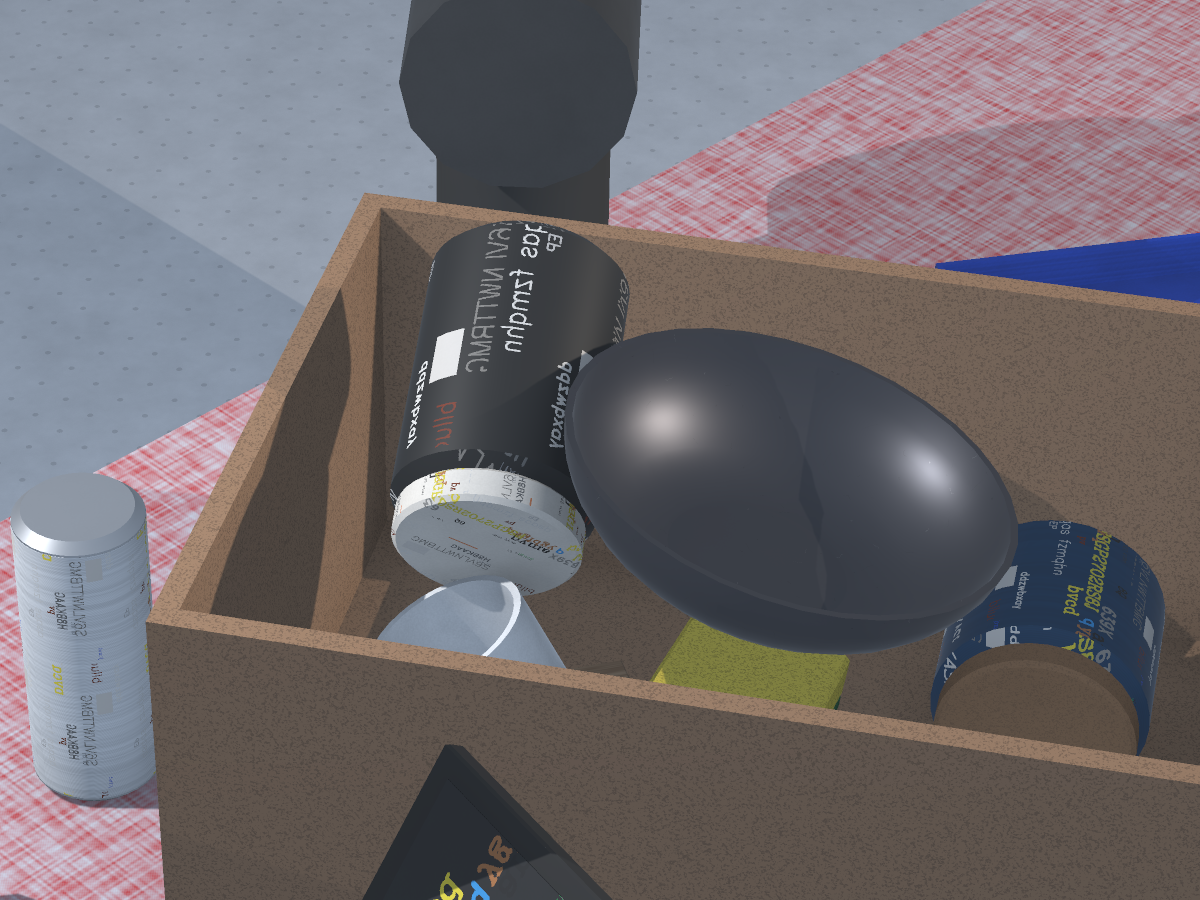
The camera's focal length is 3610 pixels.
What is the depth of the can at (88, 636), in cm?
153.5
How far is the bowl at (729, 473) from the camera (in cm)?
136.3
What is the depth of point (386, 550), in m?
1.612
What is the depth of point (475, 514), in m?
1.376
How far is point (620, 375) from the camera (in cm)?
141.7
